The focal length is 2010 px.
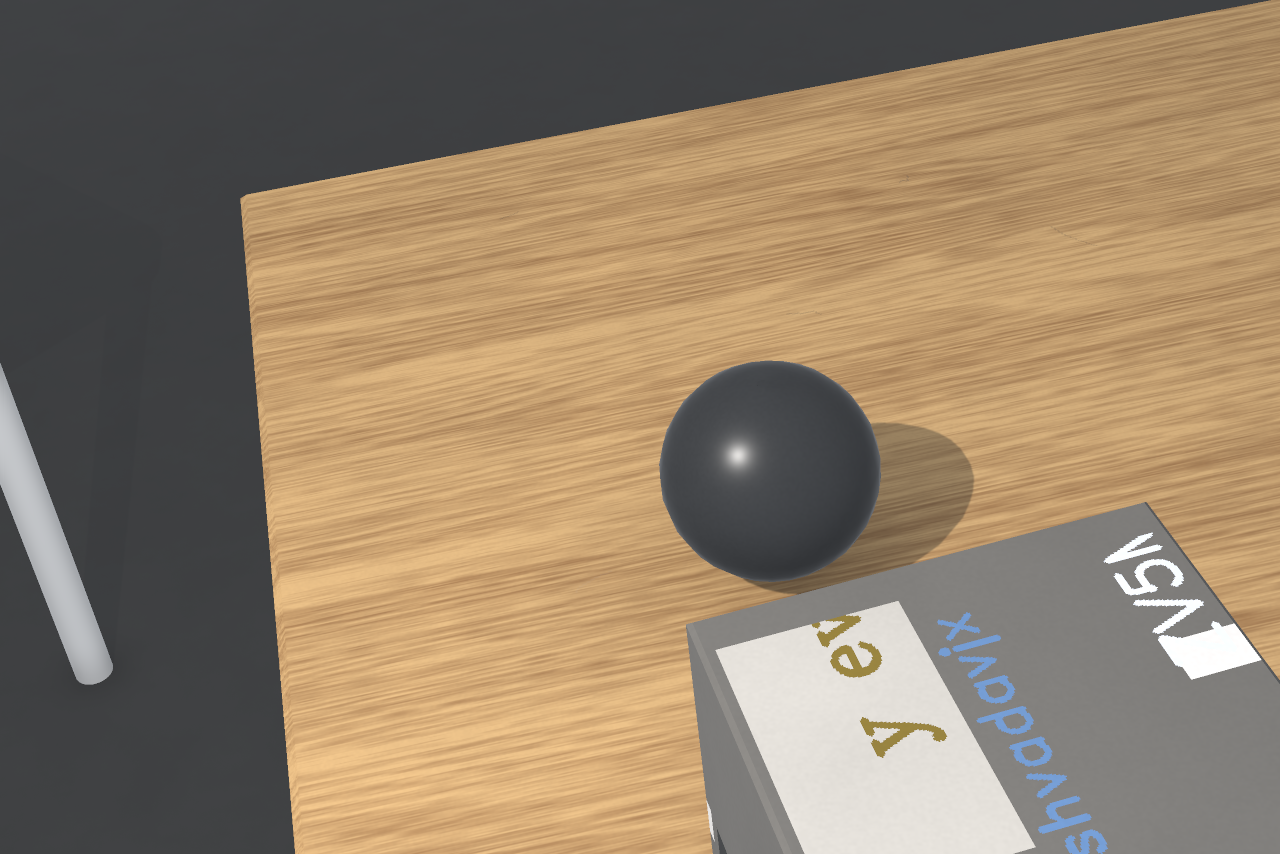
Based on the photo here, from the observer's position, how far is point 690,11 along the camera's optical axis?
2228mm

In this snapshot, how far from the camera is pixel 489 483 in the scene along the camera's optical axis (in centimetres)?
42.9

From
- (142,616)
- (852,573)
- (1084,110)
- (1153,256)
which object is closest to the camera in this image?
(852,573)

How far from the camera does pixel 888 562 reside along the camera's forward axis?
1.305 ft

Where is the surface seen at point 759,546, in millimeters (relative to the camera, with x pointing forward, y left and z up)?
(374, -22, -22)

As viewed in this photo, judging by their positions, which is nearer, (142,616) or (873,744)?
(873,744)

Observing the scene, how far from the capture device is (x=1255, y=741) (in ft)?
0.839

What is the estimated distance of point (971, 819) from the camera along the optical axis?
250mm

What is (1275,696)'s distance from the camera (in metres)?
0.261

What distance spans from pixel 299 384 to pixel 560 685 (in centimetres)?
12.0

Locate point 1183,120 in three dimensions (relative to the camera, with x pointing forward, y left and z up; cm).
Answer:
(51.5, -13.9, 7.8)

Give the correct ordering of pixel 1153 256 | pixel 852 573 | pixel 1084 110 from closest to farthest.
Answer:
1. pixel 852 573
2. pixel 1153 256
3. pixel 1084 110

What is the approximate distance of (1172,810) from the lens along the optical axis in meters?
0.248

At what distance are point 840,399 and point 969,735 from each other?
0.415 feet

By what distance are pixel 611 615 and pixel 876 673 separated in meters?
0.128

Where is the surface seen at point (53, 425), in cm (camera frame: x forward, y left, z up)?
(174.6, 50.9, 0.1)

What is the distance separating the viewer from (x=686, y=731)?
0.368 metres

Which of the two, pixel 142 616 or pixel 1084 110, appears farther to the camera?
pixel 142 616

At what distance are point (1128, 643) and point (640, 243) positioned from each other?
0.804ft

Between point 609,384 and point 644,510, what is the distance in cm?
4.5

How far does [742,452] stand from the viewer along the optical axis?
1.213ft

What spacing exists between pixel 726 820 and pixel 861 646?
3.6 centimetres

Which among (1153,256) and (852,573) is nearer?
(852,573)
